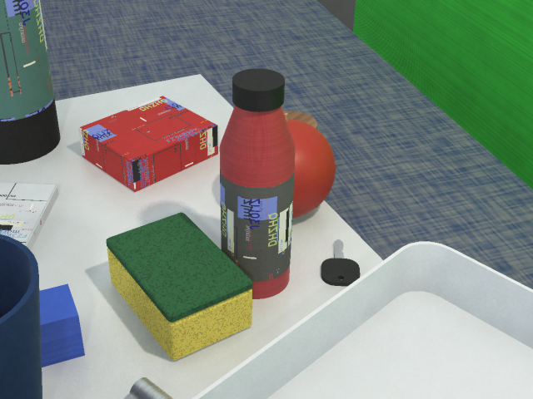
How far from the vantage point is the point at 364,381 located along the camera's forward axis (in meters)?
0.437

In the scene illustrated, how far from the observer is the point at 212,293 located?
446 millimetres

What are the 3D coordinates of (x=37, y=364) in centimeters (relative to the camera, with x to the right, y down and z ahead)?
(-11.2, 8.1, 37.6)

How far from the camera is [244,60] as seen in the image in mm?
818

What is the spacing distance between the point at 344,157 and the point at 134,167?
18.1 cm

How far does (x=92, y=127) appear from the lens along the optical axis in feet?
2.047

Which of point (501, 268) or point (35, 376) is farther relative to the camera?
point (501, 268)

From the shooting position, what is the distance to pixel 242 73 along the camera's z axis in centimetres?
44.1

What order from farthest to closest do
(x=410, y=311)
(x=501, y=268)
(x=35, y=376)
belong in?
(x=501, y=268) → (x=410, y=311) → (x=35, y=376)

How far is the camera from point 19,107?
60.6 centimetres

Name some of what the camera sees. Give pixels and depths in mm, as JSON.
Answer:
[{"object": "key", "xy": [339, 268], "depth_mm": 521}, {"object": "sponge", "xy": [180, 284], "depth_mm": 451}]

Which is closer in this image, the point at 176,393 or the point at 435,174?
the point at 176,393

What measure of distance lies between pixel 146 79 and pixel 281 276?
0.352 metres

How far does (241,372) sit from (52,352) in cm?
12.1

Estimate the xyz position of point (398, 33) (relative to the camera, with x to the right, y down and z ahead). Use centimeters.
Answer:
(19.0, -24.0, 110.3)

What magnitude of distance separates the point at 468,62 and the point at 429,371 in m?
0.590

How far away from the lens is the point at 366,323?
1.563 feet

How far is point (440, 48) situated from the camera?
3.290 feet
